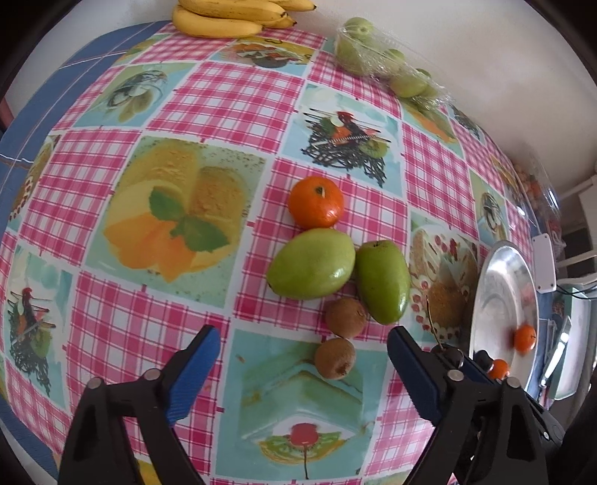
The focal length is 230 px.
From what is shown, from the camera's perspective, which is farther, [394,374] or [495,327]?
[495,327]

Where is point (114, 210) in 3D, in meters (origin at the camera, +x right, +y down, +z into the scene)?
(-0.138, -0.038, 0.123)

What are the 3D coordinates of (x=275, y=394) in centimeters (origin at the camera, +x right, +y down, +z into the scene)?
(-1.7, 8.5, 12.9)

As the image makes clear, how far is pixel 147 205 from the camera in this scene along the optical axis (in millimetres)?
132

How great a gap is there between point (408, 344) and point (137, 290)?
0.519 feet

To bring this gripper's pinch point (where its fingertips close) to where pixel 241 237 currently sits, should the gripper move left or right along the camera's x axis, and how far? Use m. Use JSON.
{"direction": "left", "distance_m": 0.040}

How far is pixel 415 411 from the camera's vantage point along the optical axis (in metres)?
0.15

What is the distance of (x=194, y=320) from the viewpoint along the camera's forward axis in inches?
5.01

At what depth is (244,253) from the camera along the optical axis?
0.476 feet

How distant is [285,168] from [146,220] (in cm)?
11.1

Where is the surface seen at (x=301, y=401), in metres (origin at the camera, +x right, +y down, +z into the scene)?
(-0.001, 0.092, 0.132)

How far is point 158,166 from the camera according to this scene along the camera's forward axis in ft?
0.46

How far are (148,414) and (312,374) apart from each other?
0.11 meters

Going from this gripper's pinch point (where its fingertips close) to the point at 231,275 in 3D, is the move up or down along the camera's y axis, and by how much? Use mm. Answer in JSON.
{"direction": "up", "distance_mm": 27}

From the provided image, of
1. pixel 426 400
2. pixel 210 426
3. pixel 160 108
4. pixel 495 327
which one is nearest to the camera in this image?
pixel 426 400

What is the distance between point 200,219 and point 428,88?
1.047 ft

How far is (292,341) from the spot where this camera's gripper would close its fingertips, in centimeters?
2.0

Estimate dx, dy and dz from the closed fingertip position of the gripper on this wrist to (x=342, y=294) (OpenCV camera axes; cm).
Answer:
(2.8, -1.3, 2.7)

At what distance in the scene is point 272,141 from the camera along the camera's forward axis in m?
0.17

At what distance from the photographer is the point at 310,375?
138 millimetres

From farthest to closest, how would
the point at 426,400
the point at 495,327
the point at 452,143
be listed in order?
the point at 452,143
the point at 495,327
the point at 426,400

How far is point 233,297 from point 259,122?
0.480 feet

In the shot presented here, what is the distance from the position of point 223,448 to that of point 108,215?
0.604ft

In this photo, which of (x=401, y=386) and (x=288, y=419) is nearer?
(x=288, y=419)

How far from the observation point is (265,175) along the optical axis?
0.16 m

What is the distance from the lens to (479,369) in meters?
0.11
